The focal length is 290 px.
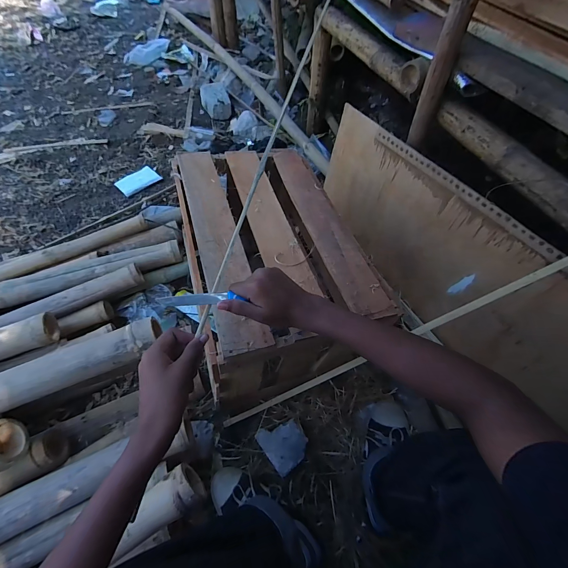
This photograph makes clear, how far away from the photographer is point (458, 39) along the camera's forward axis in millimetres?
584

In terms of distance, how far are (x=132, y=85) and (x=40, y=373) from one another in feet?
6.233

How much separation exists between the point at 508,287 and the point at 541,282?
177mm

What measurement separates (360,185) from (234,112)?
1.018m

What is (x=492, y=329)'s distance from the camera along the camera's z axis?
665mm

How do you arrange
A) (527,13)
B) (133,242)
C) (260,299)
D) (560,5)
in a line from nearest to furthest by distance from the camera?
(260,299) < (560,5) < (527,13) < (133,242)

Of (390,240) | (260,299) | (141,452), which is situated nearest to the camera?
(141,452)

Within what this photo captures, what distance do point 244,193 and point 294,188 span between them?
0.126 metres

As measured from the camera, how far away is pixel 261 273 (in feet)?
1.325

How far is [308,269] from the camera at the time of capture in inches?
22.93

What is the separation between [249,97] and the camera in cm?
157.1

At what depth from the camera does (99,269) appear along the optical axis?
90.8 centimetres

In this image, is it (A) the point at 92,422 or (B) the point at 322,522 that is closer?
(B) the point at 322,522

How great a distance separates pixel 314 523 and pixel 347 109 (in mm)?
1105

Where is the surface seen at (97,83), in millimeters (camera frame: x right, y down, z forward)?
(-1145, -1227, 1801)

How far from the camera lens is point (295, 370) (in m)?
0.694

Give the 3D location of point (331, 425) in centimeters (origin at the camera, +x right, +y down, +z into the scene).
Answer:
(11.7, 34.7, 72.4)

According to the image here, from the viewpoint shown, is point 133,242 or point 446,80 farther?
point 133,242

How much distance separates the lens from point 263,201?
696 millimetres

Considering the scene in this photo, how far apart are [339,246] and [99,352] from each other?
0.534 meters

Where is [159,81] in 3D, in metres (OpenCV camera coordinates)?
(-0.761, -1.238, 1.794)

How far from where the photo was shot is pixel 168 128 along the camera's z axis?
1494mm
